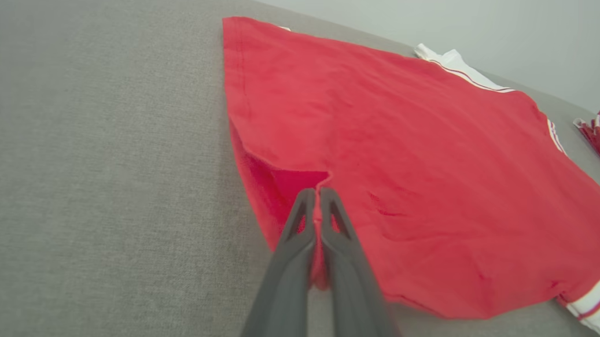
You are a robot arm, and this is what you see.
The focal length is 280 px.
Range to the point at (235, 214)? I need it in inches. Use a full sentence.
The point at (235, 214) lies at roughly 7.2 in from the camera.

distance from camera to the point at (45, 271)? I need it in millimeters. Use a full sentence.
The estimated depth of the point at (45, 271) from the camera is 146 mm.

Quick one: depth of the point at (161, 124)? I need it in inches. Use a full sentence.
The depth of the point at (161, 124) is 8.3 in.

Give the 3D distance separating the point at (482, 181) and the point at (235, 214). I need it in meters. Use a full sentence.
The point at (482, 181) and the point at (235, 214) sit about 0.224 m from each other.

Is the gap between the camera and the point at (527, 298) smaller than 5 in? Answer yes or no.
no

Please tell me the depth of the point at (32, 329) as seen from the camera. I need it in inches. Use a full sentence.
From the viewpoint of this photo, the point at (32, 329) is 5.2 in away.

